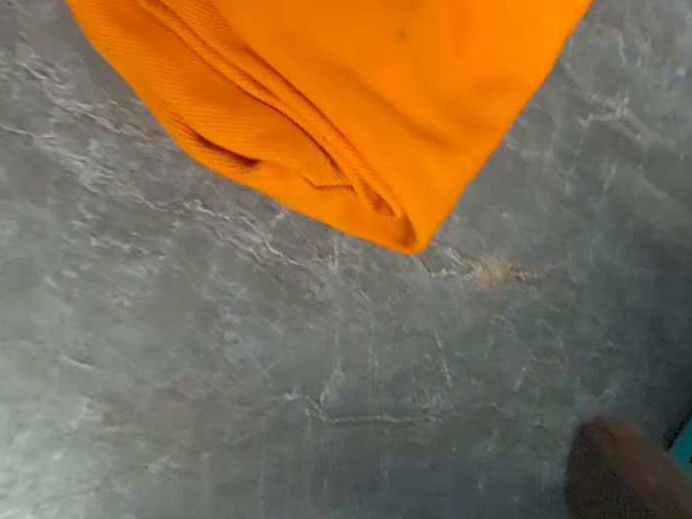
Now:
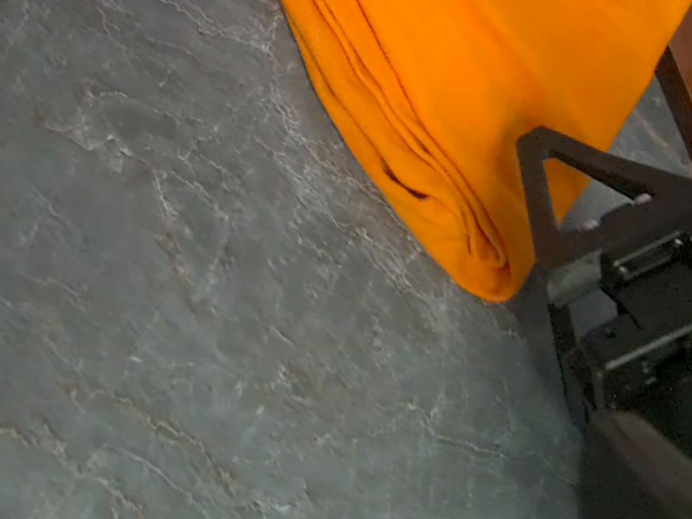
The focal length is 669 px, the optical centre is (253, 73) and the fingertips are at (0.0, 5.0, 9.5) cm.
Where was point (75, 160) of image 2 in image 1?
out of view
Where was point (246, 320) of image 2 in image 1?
[20, 358]
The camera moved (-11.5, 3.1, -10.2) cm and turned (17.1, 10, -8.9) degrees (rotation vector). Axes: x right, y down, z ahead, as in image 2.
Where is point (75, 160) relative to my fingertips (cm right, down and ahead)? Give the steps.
Match in image 1: out of view, so can't triangulate
Estimated depth ≈ 23.4 cm
Right of the camera ≈ -6.3 cm
Down from the camera ≈ 2.9 cm
Offset = (right, down, depth) - fingertips = (-6.3, 2.9, 23.4) - (0.0, 5.0, 9.5) = (-6.3, -2.1, 13.9) cm
Between the fingers? no
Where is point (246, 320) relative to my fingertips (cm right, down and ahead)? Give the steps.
Match in image 1: (20, 358)
Lens distortion: small
Without the rotation = (20, 358) rotated by (-17.1, -10, 8.9) degrees = (-263, 618)
Shift in x = -263 - 246 = -509 px
Pixels from centre = -263 - 253 = -516 px
Depth = (focal length · move right - pixels from centre · move ahead) / shift = (669 · (-11.5) - (-516) · (-10.2)) / (-509) = (-7693.5 - 5263.2) / (-509) = -12956.7 / (-509) = 25.5 cm
Right of the camera ≈ -0.3 cm
Down from the camera ≈ 8.8 cm
Offset = (right, down, depth) - fingertips = (-0.3, 8.8, 25.5) - (0.0, 5.0, 9.5) = (-0.3, 3.8, 16.0) cm
Between the fingers? no
